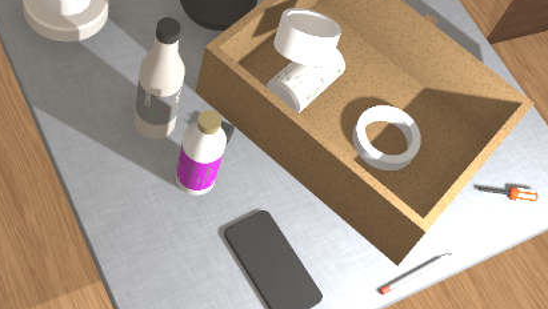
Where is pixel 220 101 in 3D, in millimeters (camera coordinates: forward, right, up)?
(1264, -79, 78)

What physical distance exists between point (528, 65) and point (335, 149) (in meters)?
1.699

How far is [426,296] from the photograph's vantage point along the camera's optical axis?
7.238 ft

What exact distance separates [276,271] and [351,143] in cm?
24.9

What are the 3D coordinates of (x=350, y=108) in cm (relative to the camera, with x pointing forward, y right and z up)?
(133.7, 12.0, 7.3)

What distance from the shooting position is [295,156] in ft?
4.002

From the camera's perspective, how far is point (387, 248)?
47.61 inches

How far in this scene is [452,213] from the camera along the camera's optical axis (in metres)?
1.282

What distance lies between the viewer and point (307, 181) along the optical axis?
1.242 meters

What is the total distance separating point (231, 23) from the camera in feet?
4.312

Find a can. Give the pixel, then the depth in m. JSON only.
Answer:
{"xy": [306, 81], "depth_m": 1.267}

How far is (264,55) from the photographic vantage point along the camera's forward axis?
4.446 feet

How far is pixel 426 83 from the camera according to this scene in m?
1.377

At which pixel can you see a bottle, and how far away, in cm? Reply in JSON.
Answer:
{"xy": [160, 83], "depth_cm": 112.3}
